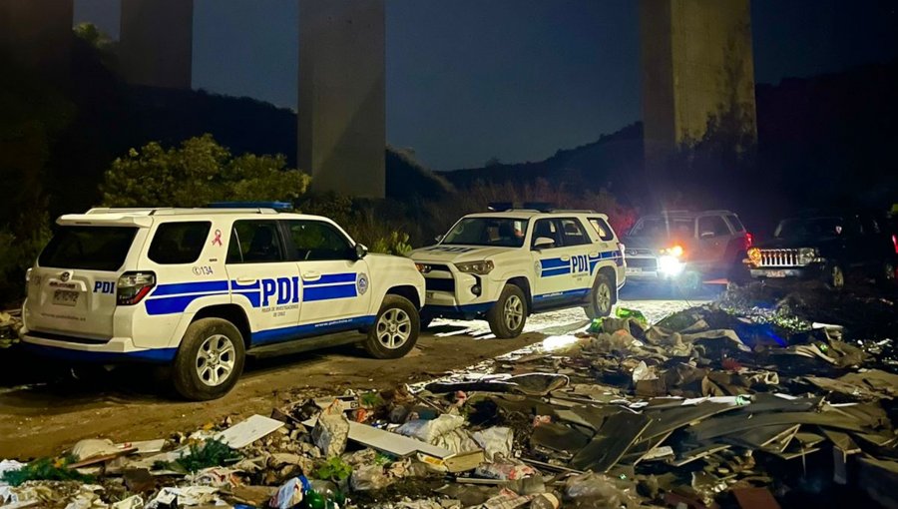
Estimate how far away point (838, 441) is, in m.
5.180
